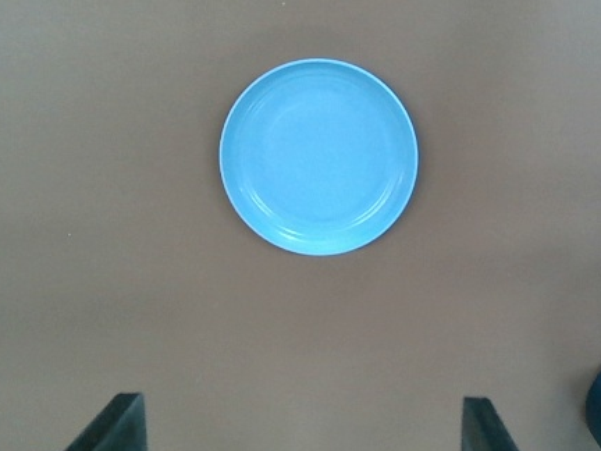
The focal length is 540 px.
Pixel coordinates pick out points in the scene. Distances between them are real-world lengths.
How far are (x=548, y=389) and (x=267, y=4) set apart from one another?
0.533m

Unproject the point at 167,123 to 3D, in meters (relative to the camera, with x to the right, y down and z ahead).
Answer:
(-0.136, -0.106, 0.564)

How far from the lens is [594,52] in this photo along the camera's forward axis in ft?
1.672

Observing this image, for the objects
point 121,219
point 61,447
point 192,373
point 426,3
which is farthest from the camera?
point 61,447

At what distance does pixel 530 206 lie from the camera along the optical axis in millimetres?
559

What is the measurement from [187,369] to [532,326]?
403 millimetres

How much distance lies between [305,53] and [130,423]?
1.478 ft

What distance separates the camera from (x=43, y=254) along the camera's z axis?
616mm

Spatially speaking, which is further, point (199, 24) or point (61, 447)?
point (61, 447)

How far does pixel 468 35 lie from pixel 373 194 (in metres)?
0.184

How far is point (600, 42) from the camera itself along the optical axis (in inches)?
19.95

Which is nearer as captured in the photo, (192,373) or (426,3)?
(426,3)

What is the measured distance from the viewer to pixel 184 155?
572mm

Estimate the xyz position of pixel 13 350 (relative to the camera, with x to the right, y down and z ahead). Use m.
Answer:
(-0.333, 0.144, 0.654)

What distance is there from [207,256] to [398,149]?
0.237 meters

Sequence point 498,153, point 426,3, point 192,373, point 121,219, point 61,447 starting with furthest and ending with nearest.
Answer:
1. point 61,447
2. point 192,373
3. point 121,219
4. point 498,153
5. point 426,3

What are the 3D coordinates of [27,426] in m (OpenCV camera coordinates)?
(-0.331, 0.244, 0.684)

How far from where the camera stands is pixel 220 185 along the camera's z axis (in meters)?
0.579

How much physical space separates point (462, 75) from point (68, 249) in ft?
1.511

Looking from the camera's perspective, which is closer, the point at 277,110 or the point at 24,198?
the point at 277,110

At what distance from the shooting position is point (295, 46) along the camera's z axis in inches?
20.96

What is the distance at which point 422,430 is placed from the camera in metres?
0.648

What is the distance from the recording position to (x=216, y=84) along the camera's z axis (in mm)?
549
